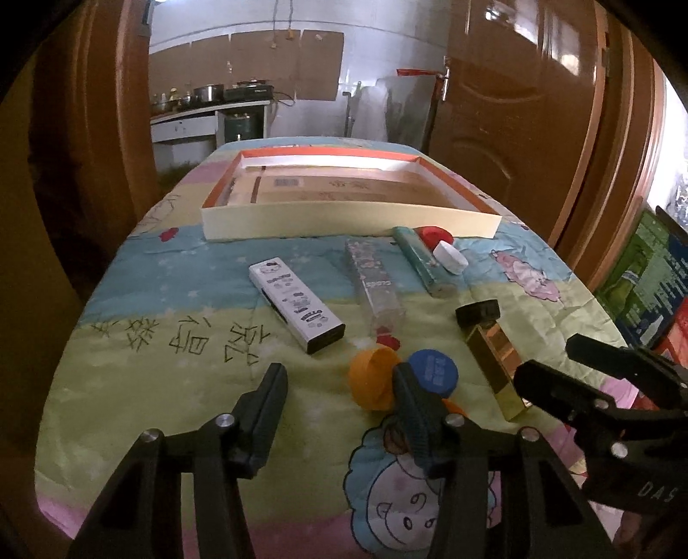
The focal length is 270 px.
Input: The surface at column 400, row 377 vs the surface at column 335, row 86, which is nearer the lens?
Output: the surface at column 400, row 377
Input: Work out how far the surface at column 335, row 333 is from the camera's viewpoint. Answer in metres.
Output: 0.144 metres
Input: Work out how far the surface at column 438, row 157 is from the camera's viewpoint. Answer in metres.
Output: 1.030 metres
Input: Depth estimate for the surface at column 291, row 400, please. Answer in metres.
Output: 0.118 metres
